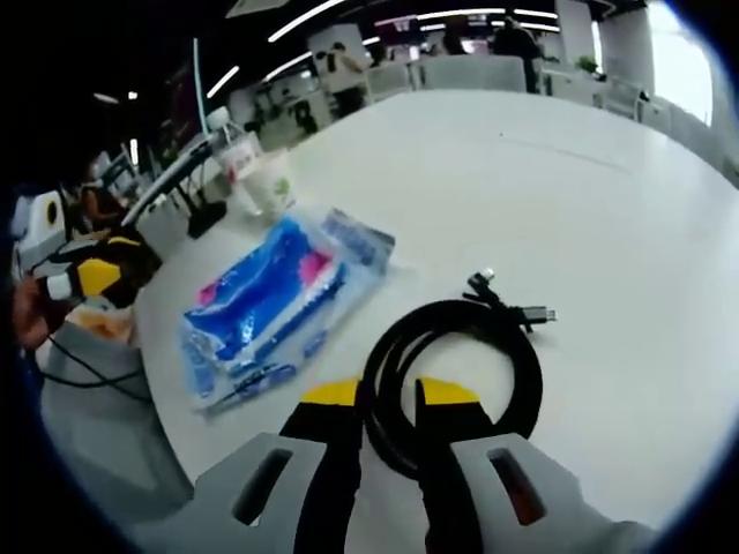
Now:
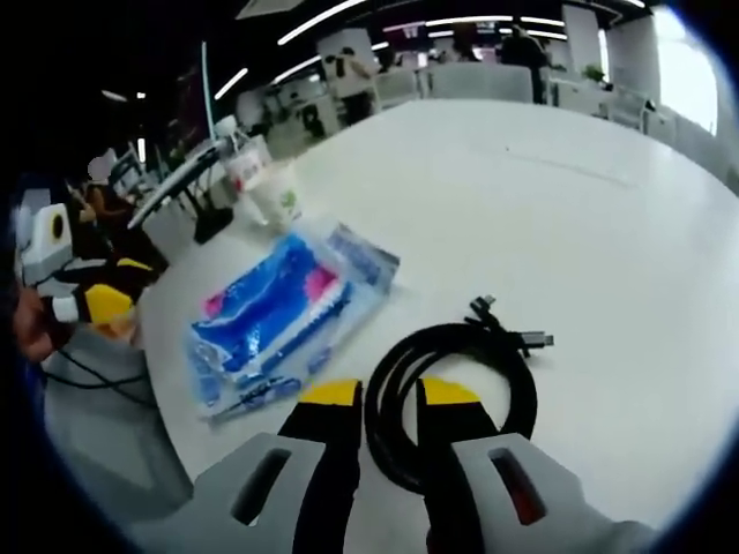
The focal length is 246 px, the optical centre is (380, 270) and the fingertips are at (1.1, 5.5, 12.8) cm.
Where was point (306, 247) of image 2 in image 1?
[300, 230]
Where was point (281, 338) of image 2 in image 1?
[275, 324]
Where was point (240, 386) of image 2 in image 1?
[234, 374]
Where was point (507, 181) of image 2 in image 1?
[502, 165]
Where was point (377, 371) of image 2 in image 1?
[374, 352]
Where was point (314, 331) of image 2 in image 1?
[309, 315]
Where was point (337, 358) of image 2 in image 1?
[333, 341]
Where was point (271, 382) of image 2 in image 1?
[265, 370]
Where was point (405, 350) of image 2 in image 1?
[403, 330]
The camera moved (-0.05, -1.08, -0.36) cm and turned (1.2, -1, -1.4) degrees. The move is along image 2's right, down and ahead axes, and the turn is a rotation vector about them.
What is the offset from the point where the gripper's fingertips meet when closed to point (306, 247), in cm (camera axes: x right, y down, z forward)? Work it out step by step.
Match in image 1: (300, 230)
Lens distortion: too large to triangulate
Depth by eye ≈ 19.7 cm
Right of the camera ≈ -6.1 cm
Down from the camera ≈ -1.9 cm
Offset = (right, down, depth) − fingertips = (-6.1, -1.9, 19.7) − (1.1, 5.5, 12.8) = (-7.2, -7.4, 6.9) cm
Is that point where the fingertips would close? no
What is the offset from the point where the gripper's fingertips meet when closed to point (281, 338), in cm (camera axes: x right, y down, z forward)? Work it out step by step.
Match in image 1: (275, 324)
Lens distortion: too large to triangulate
Depth by eye ≈ 17.2 cm
Right of the camera ≈ -7.6 cm
Down from the camera ≈ 5.2 cm
Offset = (right, down, depth) − fingertips = (-7.6, 5.2, 17.2) − (1.1, 5.5, 12.8) = (-8.7, -0.3, 4.4) cm
Is that point where the fingertips would close? no
